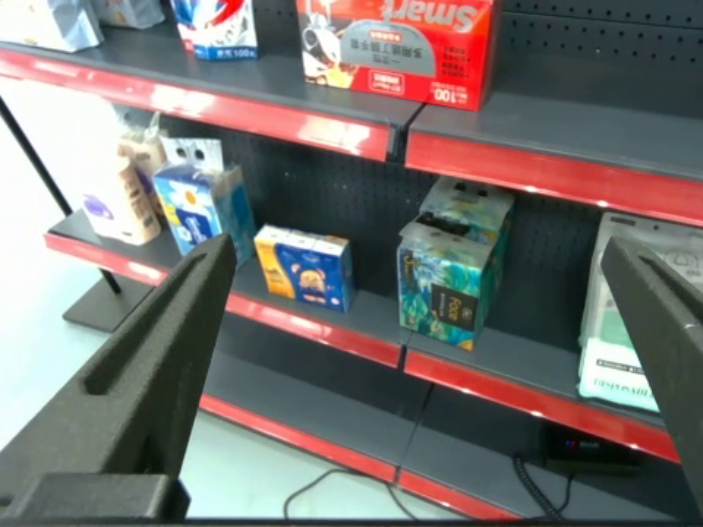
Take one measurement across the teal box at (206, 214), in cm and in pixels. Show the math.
Actual span: about 14.6 cm
Edge pixels: (171, 224), (248, 203)
Span in pixels = sqrt((248 - 171)^2 + (224 - 203)^2) = 80 px
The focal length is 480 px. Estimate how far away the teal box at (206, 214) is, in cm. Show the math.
Distance from the camera = focal length * actual span / span in pixels = 480 * 14.6 / 80 = 87.6 cm
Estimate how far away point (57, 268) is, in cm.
148.5
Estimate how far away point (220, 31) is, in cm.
65.2
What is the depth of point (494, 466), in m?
1.01
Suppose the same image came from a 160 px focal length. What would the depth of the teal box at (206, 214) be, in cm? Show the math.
Distance from the camera = focal length * actual span / span in pixels = 160 * 14.6 / 80 = 29.2 cm
